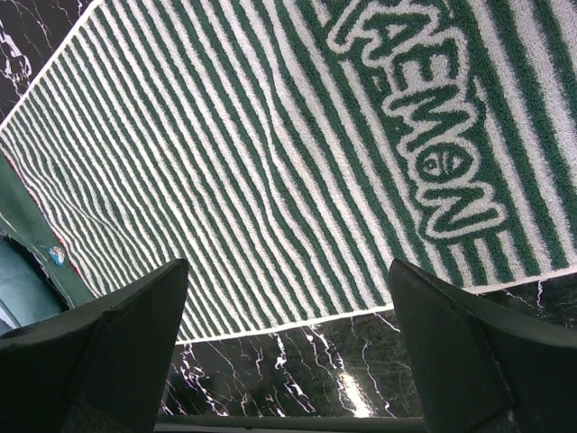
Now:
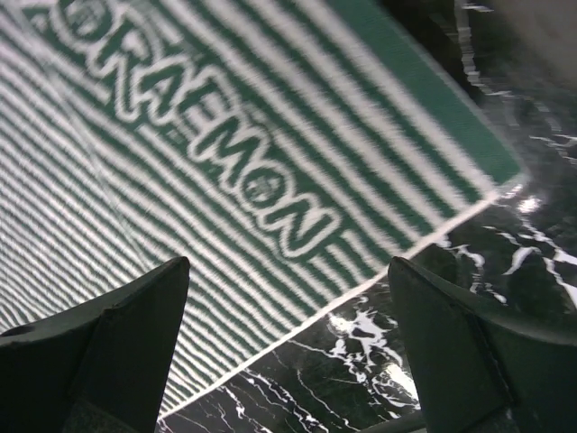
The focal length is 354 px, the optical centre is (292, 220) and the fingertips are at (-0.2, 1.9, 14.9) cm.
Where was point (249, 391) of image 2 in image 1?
[301, 346]
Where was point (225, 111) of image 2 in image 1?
[447, 77]
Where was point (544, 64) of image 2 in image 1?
out of view
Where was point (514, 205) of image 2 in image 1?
out of view
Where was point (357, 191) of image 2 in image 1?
[542, 198]
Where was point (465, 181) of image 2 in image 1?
out of view
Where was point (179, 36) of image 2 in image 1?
out of view
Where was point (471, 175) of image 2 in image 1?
out of view
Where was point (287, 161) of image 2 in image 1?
[484, 146]
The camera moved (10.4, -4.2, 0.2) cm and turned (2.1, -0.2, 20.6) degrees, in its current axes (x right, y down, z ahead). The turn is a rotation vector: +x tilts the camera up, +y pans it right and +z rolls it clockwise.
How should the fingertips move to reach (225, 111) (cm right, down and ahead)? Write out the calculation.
Same point in image 1: (447, 77)
Lens distortion: small
Corrected for the turn = (447, 77) rotated by (-2.1, 0.2, -20.6) degrees = (389, 47)
Disparity in x = 389 - 225 = 164 px
Pixels from centre = 389 - 292 = 97 px
Depth = (focal length * move right - pixels from centre * move ahead) / disparity = (354 * 10.4 - 97 * 0.2) / 164 = (3681.6 - 19.4) / 164 = 3662.2 / 164 = 22.3 cm
Right of the camera = (x - centre x) * depth / focal length = (225 - 292) * 22.3 / 354 = -4.2 cm
Down from the camera = (y - centre y) * depth / focal length = (111 - 220) * 22.3 / 354 = -6.9 cm
From the fingertips = (right, down, depth) - fingertips = (-4.2, -6.9, 22.3) - (-0.2, 1.9, 14.9) = (-4.0, -8.8, 7.4) cm
Between the fingers? no
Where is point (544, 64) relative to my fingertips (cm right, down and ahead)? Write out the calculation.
Same point in image 1: out of view, so can't triangulate
Estimated depth ~ 16.2 cm
Right of the camera ~ 11.7 cm
Down from the camera ~ -7.2 cm
From the fingertips = (right, down, depth) - fingertips = (11.7, -7.2, 16.2) - (-0.2, 1.9, 14.9) = (11.9, -9.1, 1.3) cm
Between the fingers? no
